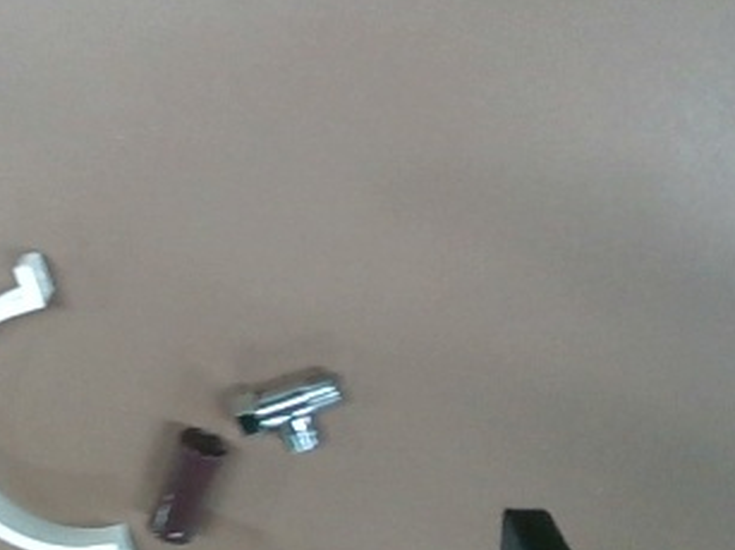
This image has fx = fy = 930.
From the lens, point column 513, row 273 is about 20.8 inches away.
The depth at point column 594, row 180 is 20.3 inches.
Seen from the camera, point column 116, row 60 lies at a depth of 19.3 inches.
Measured in 3D, the distance from point column 530, row 187 to point column 594, row 180 is 1.4 inches.
The distance between the camera and point column 29, row 357 comes out to 21.0 inches.
The camera sees point column 676, row 99 at a depth of 19.9 inches.
Point column 530, row 187 is at a depth of 20.3 inches.
